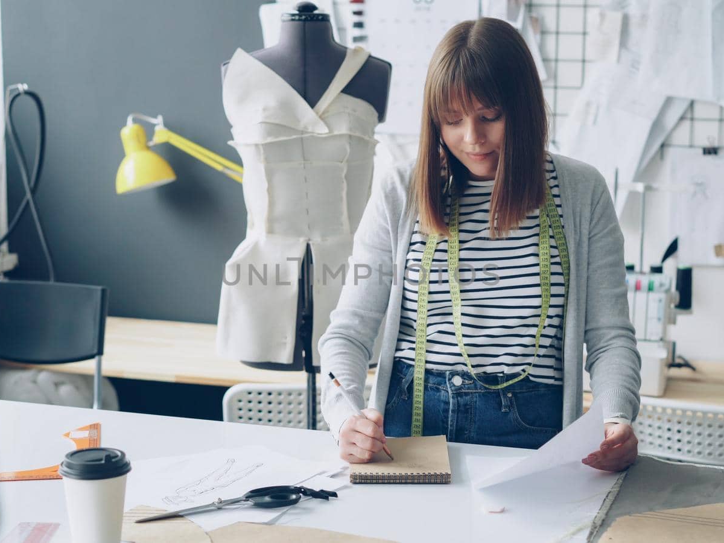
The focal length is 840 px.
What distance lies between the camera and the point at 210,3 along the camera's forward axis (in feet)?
9.84

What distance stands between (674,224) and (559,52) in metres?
0.67

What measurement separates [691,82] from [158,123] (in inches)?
70.2

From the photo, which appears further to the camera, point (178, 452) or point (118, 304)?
point (118, 304)

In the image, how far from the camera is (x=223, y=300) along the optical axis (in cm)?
214

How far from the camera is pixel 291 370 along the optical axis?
7.04 feet

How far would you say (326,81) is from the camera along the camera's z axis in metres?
2.09

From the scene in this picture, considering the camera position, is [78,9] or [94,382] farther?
[78,9]

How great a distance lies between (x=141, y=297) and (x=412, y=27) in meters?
1.45

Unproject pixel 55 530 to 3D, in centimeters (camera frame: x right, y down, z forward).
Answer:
(-37, 31, 100)

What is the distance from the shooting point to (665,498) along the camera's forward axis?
3.43 ft

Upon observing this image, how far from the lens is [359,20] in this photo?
113 inches

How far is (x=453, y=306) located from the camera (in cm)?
138

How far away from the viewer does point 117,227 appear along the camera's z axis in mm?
3236

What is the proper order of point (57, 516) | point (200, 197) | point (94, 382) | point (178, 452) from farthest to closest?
point (200, 197)
point (94, 382)
point (178, 452)
point (57, 516)

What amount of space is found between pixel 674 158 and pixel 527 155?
1.53 meters

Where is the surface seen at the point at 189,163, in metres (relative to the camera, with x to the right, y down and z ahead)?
(-0.64, -0.40, 3.11)

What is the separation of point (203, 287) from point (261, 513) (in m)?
2.21

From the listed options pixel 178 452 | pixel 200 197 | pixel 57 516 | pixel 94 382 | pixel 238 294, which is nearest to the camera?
pixel 57 516

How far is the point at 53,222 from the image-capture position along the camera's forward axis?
331 centimetres

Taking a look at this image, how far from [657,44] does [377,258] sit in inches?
65.3

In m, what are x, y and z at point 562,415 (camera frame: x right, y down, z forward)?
(0.33, 0.24, 1.40)
